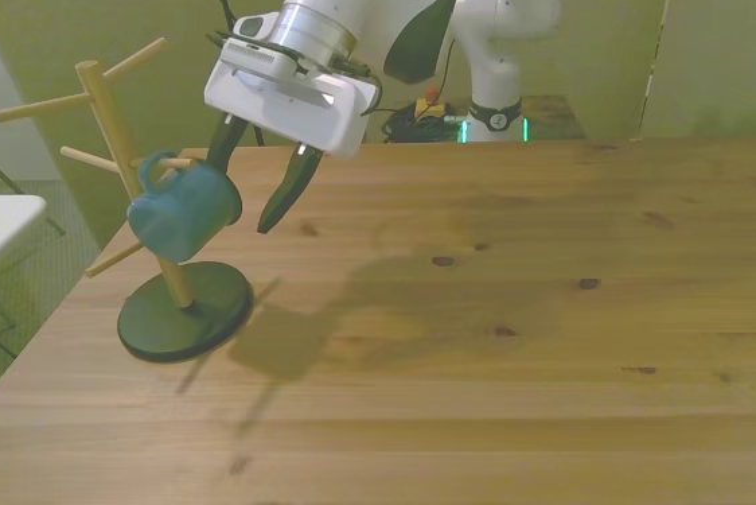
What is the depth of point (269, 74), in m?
0.560
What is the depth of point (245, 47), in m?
0.564
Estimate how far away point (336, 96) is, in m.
0.519
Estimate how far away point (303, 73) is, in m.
0.538
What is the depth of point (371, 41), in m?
0.618
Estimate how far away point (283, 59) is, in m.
0.547
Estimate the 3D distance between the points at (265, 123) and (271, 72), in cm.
5.8
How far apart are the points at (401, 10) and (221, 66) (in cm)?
21.3
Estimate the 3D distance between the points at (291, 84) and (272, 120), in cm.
4.3
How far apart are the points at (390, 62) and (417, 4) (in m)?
0.075
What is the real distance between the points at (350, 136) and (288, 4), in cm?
15.2
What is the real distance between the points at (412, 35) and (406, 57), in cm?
2.5
